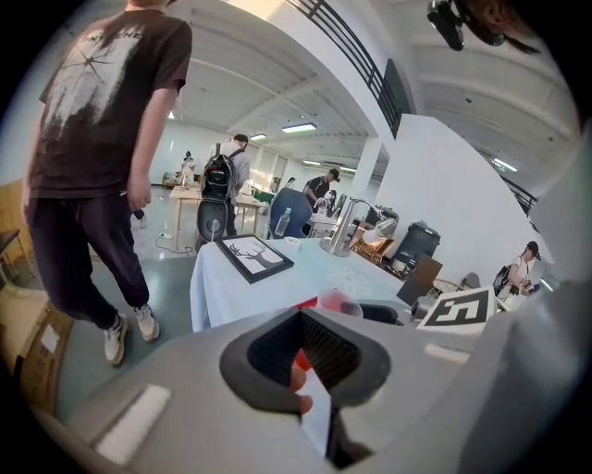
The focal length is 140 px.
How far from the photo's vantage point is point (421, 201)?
7.173 feet

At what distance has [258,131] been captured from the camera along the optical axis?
4.025m

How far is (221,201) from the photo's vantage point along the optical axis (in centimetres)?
120.5

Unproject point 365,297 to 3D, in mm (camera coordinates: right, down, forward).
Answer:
(190, 163, 348)

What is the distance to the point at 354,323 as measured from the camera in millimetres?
78

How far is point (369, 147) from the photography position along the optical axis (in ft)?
7.199

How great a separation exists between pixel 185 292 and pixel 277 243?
1149 millimetres

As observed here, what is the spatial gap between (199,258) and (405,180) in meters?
3.519

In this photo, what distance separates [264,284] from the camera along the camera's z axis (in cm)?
29.4

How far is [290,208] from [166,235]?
6.242ft

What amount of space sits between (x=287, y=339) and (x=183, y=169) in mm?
5168

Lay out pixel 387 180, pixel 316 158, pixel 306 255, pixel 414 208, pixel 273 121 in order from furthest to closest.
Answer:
pixel 316 158, pixel 273 121, pixel 387 180, pixel 414 208, pixel 306 255

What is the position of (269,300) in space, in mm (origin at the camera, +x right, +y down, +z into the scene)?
(-54, 120, 257)

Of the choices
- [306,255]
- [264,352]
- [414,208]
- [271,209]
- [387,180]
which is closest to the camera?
[264,352]

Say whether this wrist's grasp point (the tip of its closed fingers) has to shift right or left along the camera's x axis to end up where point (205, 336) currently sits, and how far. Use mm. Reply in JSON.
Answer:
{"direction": "left", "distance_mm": 58}

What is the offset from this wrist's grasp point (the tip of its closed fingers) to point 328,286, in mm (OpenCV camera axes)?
(77, 75, 248)

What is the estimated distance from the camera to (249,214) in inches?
131.27

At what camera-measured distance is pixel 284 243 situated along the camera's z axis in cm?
50.9

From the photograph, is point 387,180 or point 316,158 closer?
point 387,180

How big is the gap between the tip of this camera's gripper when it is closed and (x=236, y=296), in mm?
185

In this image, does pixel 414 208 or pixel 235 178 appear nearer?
pixel 235 178

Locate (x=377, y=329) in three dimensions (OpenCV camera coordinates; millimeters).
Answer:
(48, 54, 68)

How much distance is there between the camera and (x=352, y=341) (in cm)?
5.9

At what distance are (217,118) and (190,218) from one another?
3.560 m

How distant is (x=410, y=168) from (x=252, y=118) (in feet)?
13.649

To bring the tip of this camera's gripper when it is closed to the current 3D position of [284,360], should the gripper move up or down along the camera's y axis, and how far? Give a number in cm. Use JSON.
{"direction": "down", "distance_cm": 3.2}

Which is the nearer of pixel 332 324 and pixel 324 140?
pixel 332 324
